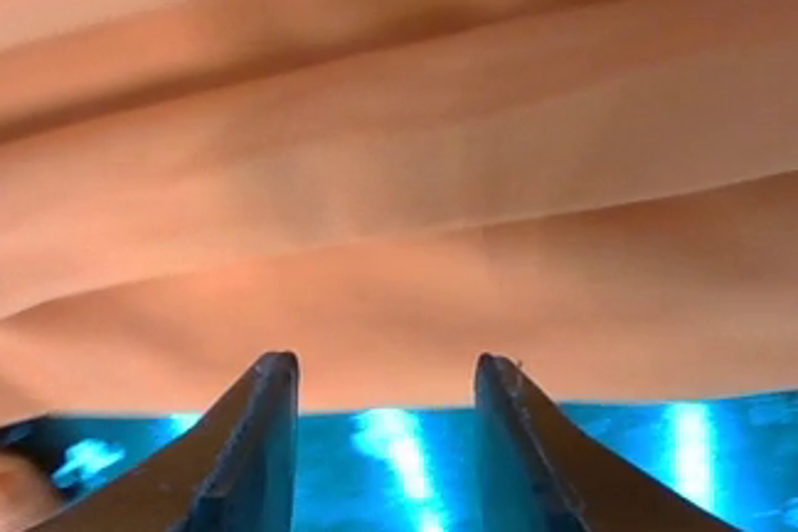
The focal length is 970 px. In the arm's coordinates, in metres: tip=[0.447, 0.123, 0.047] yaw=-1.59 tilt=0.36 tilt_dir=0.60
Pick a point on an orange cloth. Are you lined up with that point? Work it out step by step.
Orange cloth: at (97, 30)
Going straight down, the gripper lands at: (422, 262)
Offset right in the picture ~ -0.057 m
Offset up in the picture ~ 0.040 m
Picture right, in the arm's axes = (cos(yaw), sin(yaw)) = (cos(-1.59), sin(-1.59)) = (-0.019, -1.000)
Picture up, in the arm's axes = (-sin(yaw), cos(yaw)) = (1.000, -0.019)
Move = offset right * picture right + offset up * picture up = -0.057 * (-0.019, -1.000) + 0.040 * (1.000, -0.019) = (0.041, 0.056) m
New position = tip + move = (0.447, 0.123) + (0.041, 0.056) = (0.488, 0.179) m
Distance to move = sqrt(0.041**2 + 0.056**2) = 0.069 m
Lined up (within 0.02 m)? 0.069 >= 0.02, so no
